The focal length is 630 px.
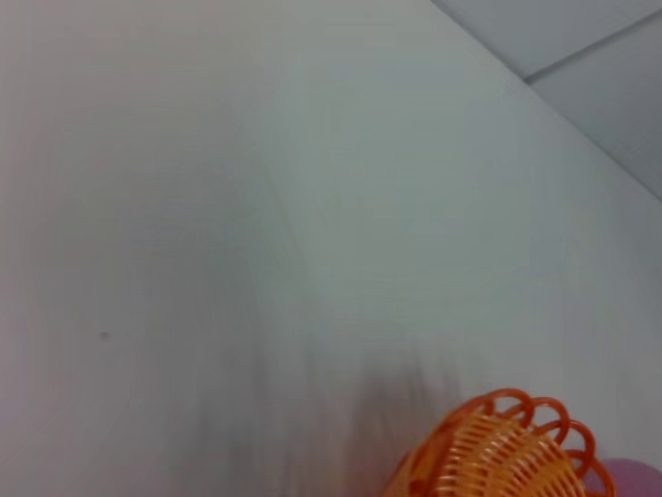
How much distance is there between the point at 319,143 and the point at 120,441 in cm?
14.9

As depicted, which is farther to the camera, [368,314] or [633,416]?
[633,416]

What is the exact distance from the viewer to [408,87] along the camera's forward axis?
0.347 m

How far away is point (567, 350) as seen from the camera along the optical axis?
1.295 ft

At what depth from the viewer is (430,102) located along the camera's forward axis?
36.1cm

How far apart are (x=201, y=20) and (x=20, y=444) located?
0.524 ft

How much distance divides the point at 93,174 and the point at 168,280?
37 mm

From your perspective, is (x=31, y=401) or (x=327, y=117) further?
(x=327, y=117)

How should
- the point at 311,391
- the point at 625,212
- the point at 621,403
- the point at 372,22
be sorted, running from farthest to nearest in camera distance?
the point at 625,212 → the point at 621,403 → the point at 372,22 → the point at 311,391

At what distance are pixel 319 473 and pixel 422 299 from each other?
0.105 metres

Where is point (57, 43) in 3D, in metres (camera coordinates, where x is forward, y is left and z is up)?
(0.185, 0.079, 0.059)

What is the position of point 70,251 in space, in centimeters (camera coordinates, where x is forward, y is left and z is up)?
(16.7, 6.8, -0.1)

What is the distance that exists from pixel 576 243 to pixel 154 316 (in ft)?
1.222

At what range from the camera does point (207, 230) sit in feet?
0.671

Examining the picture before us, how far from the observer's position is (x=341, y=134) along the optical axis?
11.11 inches

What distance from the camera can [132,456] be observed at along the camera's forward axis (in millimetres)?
161

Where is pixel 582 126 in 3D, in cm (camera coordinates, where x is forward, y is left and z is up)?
(57.0, -22.2, 10.8)

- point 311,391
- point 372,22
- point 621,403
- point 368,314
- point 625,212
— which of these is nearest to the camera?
point 311,391

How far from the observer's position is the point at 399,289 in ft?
0.908

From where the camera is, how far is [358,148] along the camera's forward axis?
0.946ft

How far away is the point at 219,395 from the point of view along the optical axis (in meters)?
0.187

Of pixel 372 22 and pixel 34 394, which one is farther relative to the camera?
pixel 372 22

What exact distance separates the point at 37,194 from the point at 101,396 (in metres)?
0.055
